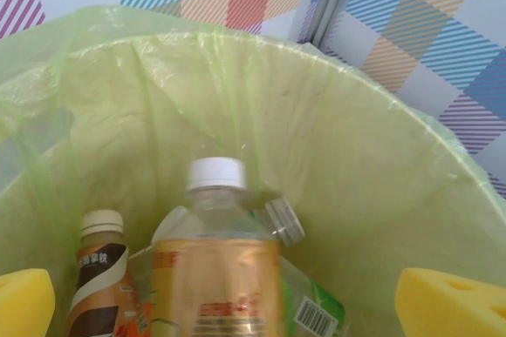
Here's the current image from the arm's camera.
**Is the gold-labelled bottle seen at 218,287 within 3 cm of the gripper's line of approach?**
No

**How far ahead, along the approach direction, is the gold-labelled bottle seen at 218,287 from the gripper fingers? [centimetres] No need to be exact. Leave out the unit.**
4

